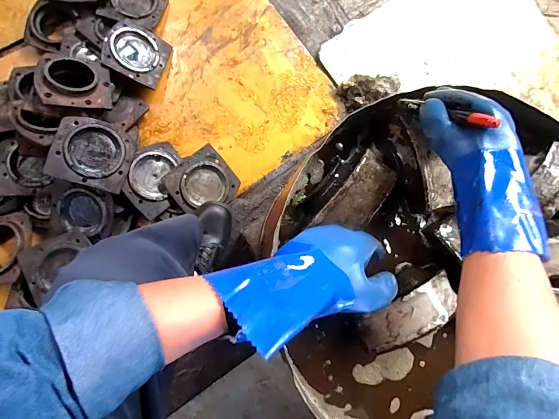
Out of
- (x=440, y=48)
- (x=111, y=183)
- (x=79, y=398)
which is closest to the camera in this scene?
(x=79, y=398)

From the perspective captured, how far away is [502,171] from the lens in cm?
33.9

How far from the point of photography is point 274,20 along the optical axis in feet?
3.04

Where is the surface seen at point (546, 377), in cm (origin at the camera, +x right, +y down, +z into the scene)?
(17.9, 11.1, 23.7)

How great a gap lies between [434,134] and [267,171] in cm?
52.2

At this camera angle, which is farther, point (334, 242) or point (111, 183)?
point (111, 183)

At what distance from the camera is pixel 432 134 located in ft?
1.31

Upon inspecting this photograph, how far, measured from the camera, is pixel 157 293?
0.29 metres

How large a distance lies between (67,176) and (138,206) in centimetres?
16.6

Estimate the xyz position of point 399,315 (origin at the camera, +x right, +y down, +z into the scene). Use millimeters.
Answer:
(164, 142, 470)

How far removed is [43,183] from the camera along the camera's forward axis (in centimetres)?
81.7

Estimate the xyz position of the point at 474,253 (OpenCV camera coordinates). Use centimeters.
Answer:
(18.7, 4.1, 32.9)

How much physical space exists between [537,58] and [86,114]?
51.65 inches

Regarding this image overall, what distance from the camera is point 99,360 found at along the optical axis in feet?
0.82

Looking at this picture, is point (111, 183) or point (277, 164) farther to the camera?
point (277, 164)

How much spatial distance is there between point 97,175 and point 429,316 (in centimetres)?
72.4

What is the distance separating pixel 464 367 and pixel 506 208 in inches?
6.14

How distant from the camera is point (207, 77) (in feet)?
2.95

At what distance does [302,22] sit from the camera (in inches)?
36.81

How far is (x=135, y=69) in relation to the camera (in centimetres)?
84.1

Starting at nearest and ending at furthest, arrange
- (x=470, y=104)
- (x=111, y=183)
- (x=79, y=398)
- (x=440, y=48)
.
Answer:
(x=79, y=398) → (x=470, y=104) → (x=111, y=183) → (x=440, y=48)

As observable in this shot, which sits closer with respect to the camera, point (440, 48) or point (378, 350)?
point (378, 350)

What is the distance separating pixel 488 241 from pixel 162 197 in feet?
2.29
